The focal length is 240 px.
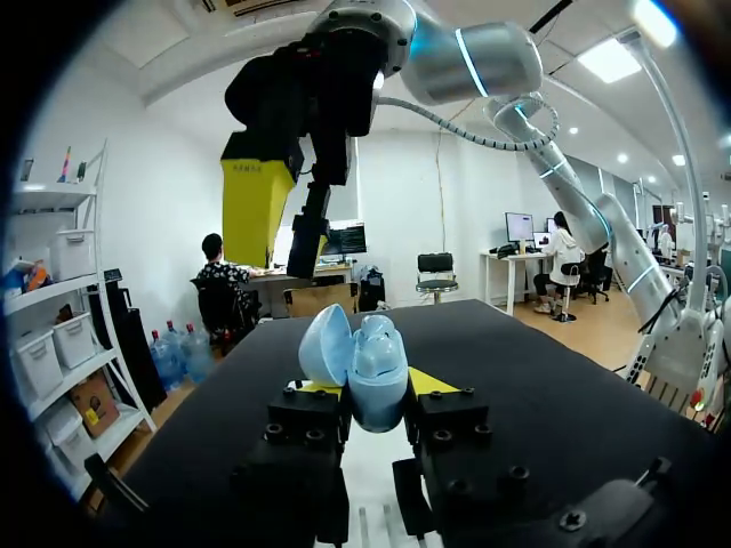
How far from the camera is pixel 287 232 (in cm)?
270.4

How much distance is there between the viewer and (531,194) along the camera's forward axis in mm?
2703

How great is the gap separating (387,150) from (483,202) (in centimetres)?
136.5

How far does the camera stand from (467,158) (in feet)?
8.569

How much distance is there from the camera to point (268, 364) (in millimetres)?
402

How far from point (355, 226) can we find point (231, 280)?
1461 mm

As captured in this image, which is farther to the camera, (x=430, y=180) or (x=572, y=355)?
(x=430, y=180)

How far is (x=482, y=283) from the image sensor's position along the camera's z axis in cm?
280.7

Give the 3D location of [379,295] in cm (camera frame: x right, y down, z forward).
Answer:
(3.0, 17.3, 253.6)

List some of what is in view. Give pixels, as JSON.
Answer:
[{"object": "case", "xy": [363, 363]}]

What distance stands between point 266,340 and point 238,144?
53.7 cm

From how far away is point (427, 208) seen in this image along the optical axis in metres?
2.789

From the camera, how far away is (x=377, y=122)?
252.5 centimetres

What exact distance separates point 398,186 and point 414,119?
3.020 ft

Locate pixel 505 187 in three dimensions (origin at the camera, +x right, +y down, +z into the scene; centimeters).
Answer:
(169.2, -119.9, 268.8)

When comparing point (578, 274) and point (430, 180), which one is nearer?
point (578, 274)

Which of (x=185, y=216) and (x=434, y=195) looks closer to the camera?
(x=185, y=216)

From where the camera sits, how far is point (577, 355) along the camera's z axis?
0.979 feet
